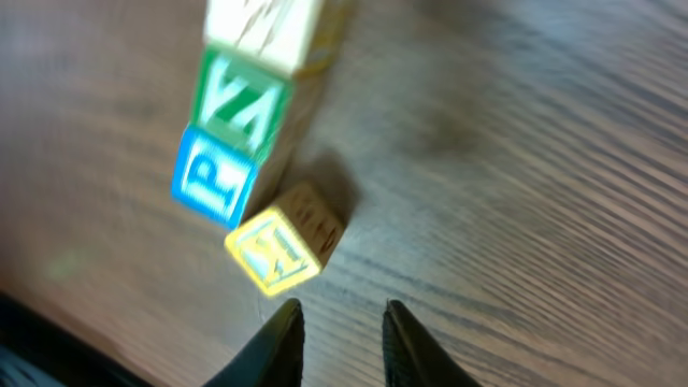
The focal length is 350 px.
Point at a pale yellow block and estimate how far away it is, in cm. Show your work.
Location: (283, 243)
Edge pixels: (248, 273), (330, 210)
Size in the image = √((330 − 248)² + (273 − 210)²) = 103 px
True size ≈ 4.0 cm
Depth = focal length × true size ÷ size in the image = 350 × 4.0 ÷ 103 = 13.6 cm
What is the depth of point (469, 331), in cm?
15.3
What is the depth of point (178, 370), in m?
0.232
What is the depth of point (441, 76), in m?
0.116
